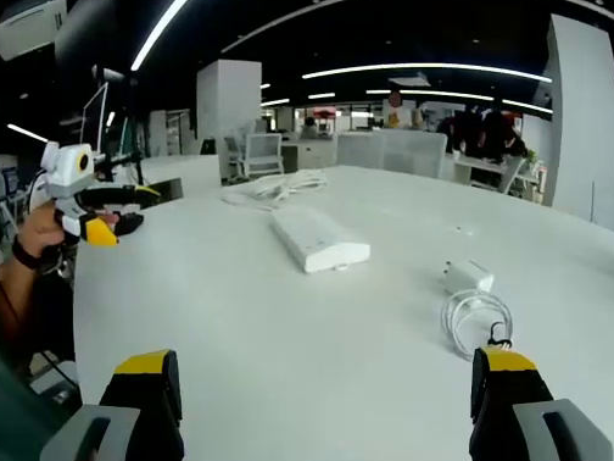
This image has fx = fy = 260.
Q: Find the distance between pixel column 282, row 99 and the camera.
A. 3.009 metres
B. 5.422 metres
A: B
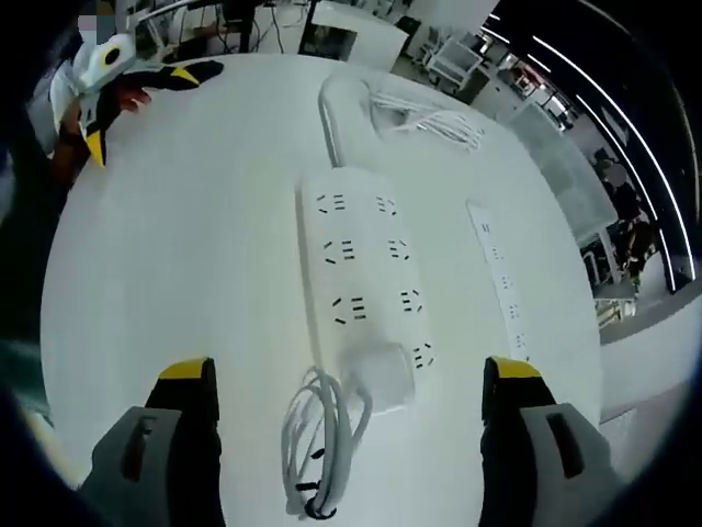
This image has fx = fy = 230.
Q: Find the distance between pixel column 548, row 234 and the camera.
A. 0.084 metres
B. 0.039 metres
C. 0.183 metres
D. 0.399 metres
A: D
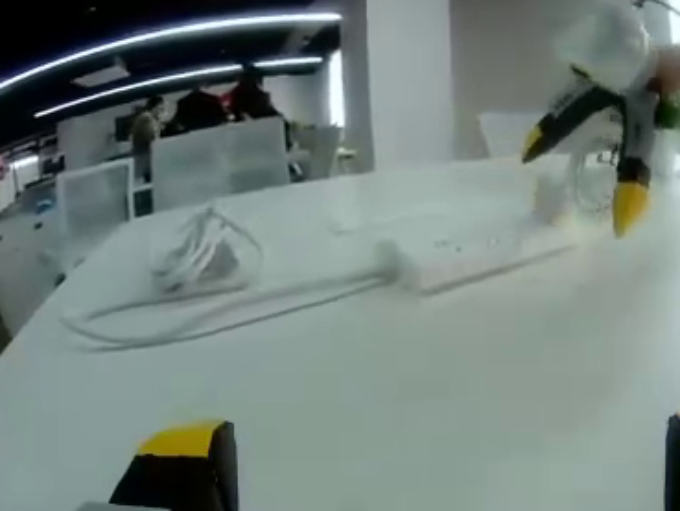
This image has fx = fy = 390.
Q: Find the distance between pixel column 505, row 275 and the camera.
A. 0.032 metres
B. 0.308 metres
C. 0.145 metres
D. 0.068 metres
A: B
